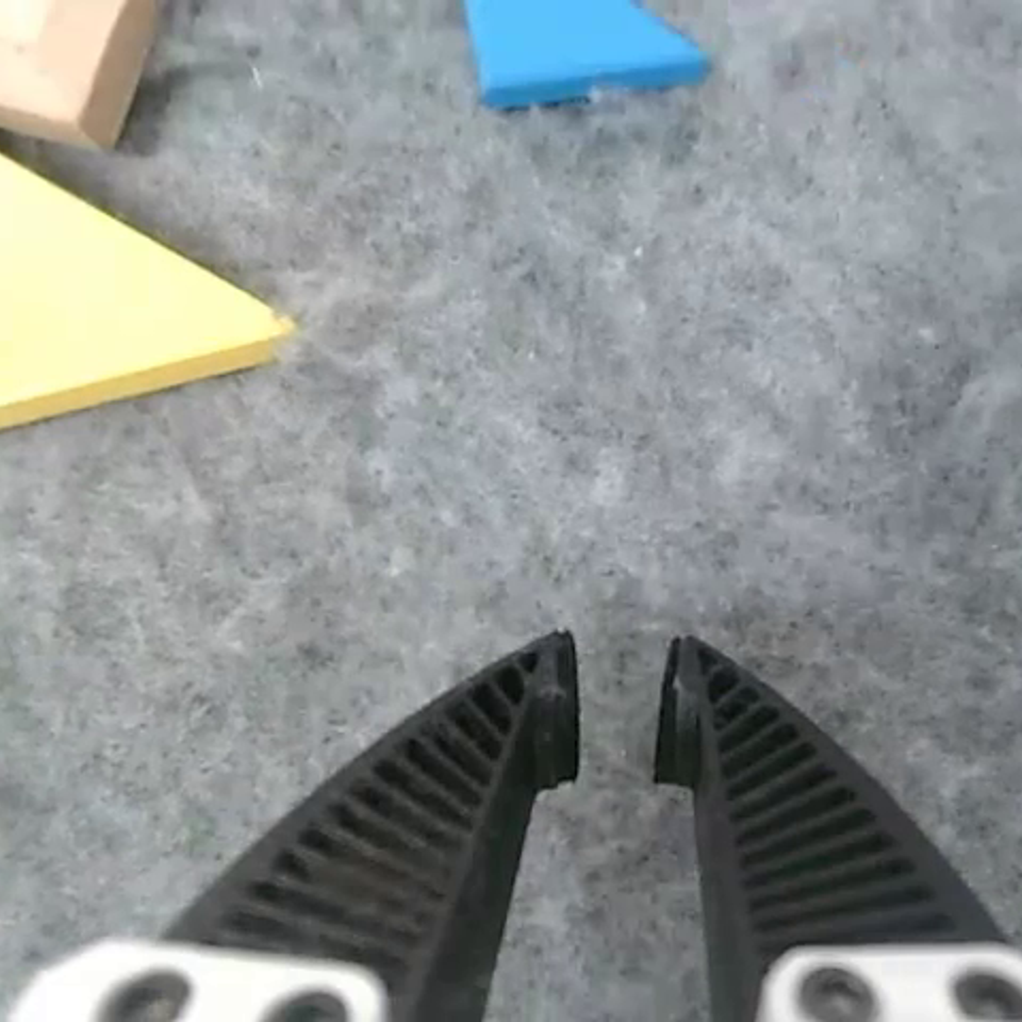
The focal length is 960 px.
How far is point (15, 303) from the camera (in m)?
0.134
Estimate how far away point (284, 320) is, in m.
0.142
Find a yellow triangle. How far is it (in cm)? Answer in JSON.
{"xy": [62, 299], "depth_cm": 13.4}
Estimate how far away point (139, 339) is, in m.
0.133
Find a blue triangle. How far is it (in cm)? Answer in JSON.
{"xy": [573, 47], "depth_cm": 14.2}
